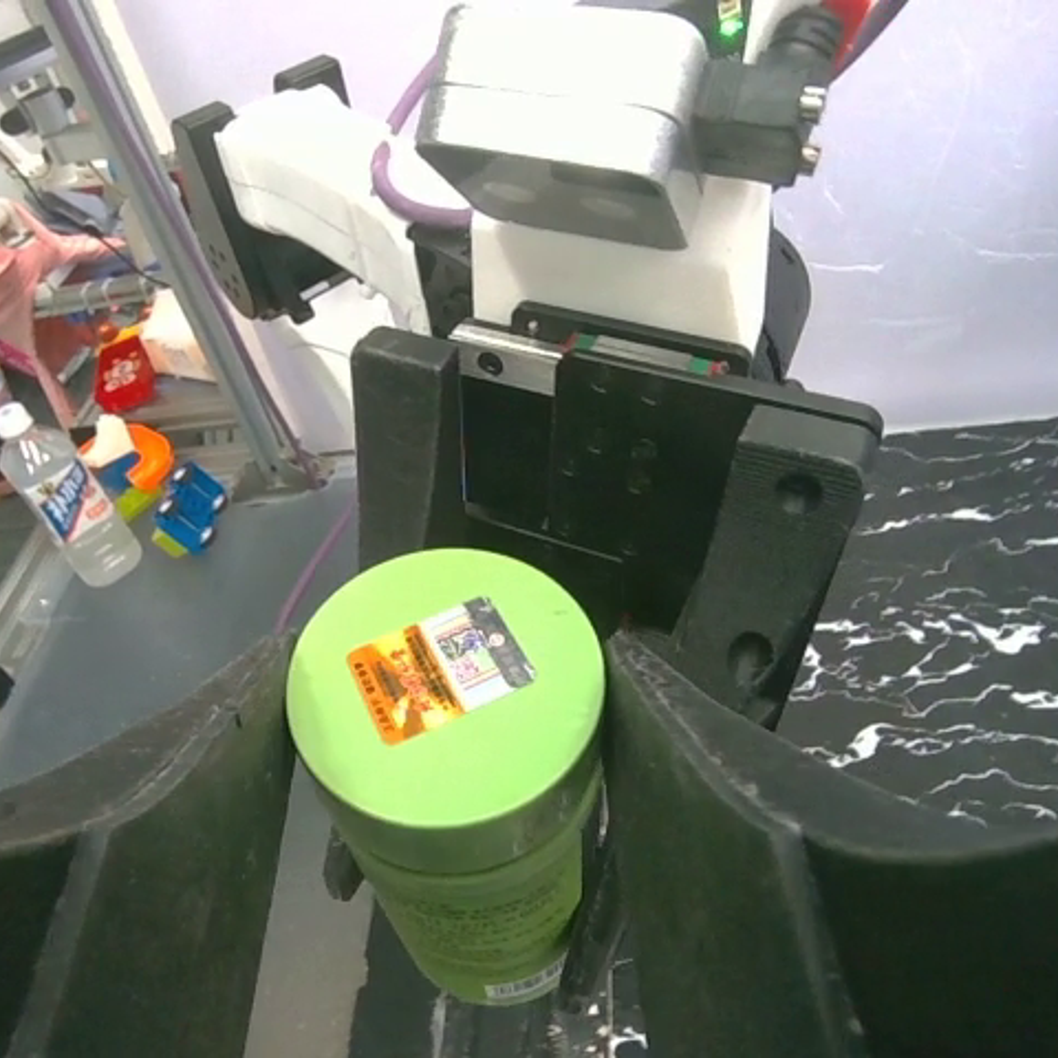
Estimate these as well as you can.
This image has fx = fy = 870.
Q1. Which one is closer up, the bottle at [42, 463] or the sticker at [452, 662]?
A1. sticker

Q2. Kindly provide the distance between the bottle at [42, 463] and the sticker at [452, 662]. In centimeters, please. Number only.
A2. 74.9

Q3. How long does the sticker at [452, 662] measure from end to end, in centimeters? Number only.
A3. 2.5

